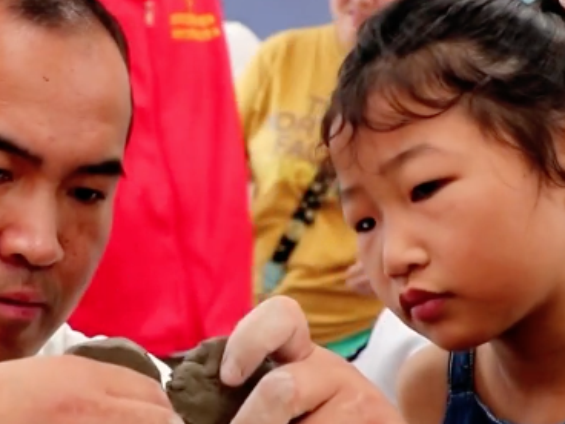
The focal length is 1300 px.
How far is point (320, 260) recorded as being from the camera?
102 inches

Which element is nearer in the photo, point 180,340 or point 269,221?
point 180,340

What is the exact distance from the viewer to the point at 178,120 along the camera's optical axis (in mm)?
2066

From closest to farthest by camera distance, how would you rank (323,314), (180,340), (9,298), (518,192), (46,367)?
(46,367)
(9,298)
(518,192)
(180,340)
(323,314)

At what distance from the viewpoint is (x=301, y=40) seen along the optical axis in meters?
2.81

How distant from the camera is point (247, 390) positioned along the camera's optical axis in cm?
101

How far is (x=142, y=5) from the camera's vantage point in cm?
206

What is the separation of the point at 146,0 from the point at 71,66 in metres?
0.96

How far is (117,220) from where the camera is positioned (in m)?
1.95

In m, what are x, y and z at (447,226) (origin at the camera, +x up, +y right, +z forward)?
(-0.01, 0.16, 1.30)

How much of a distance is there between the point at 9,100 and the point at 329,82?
1.69 metres

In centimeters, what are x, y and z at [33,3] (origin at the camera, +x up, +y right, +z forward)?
(19, -23, 117)

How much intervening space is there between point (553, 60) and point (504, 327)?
0.29 meters

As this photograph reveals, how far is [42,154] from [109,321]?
87 centimetres

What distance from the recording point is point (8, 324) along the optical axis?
1110 millimetres

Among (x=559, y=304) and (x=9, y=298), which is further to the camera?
(x=559, y=304)

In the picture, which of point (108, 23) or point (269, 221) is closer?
point (108, 23)

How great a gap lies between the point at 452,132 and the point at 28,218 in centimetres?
46

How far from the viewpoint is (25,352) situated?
116cm

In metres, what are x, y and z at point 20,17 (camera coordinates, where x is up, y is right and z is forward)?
(0.17, -0.23, 1.15)

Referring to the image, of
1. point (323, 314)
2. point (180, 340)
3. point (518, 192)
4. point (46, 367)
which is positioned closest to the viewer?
point (46, 367)

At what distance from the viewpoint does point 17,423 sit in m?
0.79

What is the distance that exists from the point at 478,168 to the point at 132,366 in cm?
50
